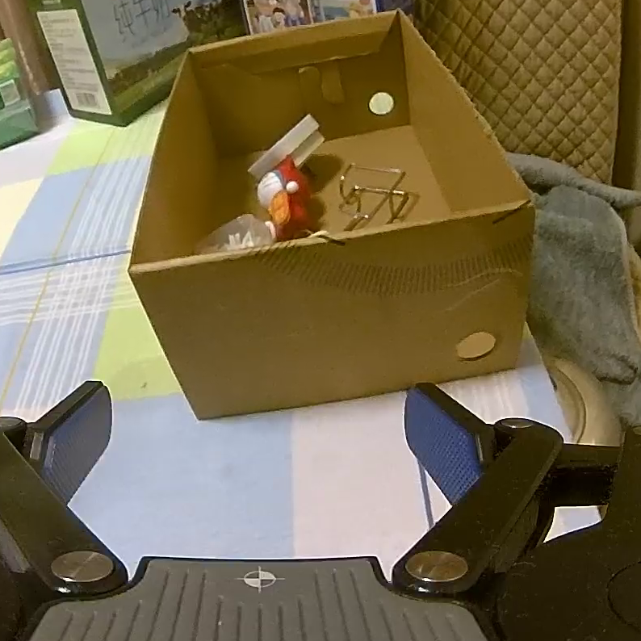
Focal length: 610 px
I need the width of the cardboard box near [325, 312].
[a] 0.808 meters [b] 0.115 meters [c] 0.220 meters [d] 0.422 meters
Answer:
[c]
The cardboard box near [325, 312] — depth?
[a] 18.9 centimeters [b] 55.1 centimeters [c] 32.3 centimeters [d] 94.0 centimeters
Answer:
[c]
